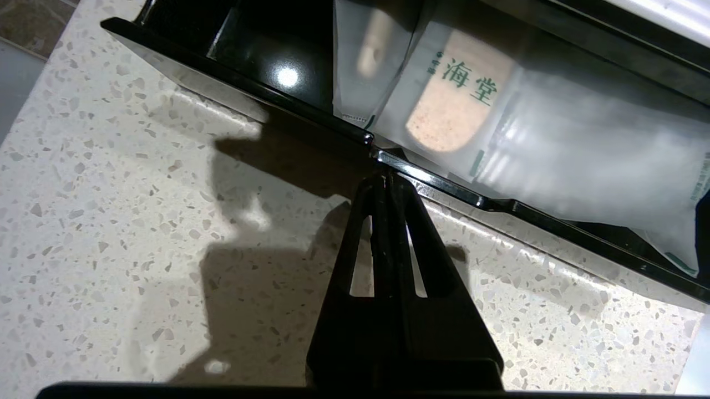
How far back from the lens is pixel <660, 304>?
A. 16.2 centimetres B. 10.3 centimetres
A.

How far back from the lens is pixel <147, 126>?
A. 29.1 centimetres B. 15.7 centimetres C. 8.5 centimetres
B.

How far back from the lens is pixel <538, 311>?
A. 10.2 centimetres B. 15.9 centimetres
B.

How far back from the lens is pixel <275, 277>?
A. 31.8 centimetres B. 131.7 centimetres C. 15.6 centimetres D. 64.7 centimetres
C.

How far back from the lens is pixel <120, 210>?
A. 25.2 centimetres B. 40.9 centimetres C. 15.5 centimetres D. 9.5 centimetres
C.

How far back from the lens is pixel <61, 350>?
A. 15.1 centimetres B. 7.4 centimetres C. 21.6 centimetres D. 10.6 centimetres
A.

